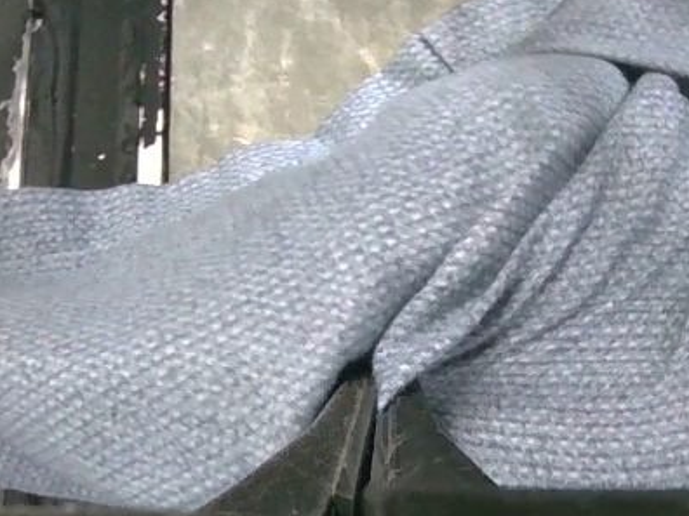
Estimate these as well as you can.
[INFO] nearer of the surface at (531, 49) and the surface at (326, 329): surface at (326, 329)
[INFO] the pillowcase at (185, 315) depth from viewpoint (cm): 14.9
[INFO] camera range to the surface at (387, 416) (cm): 11.4
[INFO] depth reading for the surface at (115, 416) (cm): 14.7
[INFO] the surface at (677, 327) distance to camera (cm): 15.2
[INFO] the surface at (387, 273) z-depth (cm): 14.1
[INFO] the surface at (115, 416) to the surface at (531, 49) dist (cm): 12.7
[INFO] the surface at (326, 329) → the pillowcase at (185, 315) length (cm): 2.9
